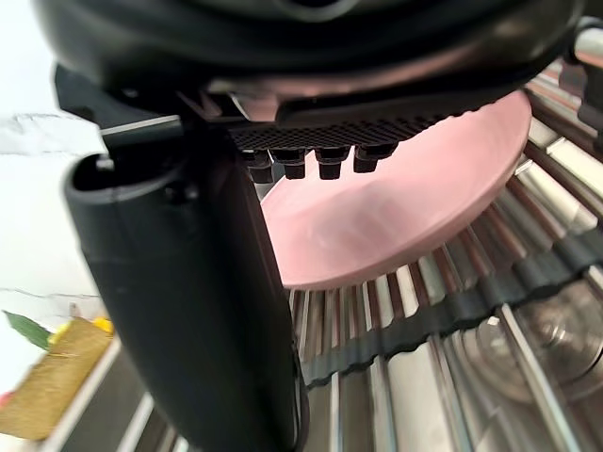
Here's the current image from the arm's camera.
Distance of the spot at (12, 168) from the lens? Depth: 50.0 centimeters.
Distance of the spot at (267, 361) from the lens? Depth: 6.7 centimeters.
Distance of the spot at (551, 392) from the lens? Depth: 9.3 centimeters.
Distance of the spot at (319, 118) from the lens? Depth: 6.0 centimeters.
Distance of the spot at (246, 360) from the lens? Depth: 6.2 centimeters.
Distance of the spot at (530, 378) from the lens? Depth: 9.9 centimeters.
